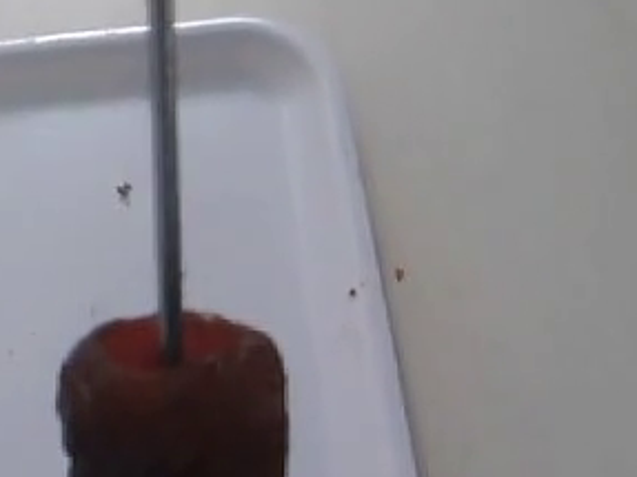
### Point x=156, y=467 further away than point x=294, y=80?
Nope

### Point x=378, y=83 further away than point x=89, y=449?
Yep

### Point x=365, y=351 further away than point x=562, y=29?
Nope

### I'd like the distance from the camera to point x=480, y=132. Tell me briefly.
Roughly 0.319 metres.

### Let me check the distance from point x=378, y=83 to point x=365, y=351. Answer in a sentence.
I get 0.087 metres.

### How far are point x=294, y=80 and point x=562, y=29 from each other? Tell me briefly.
About 0.080 metres.

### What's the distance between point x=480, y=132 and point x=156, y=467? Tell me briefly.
Roughly 0.236 metres in a straight line.

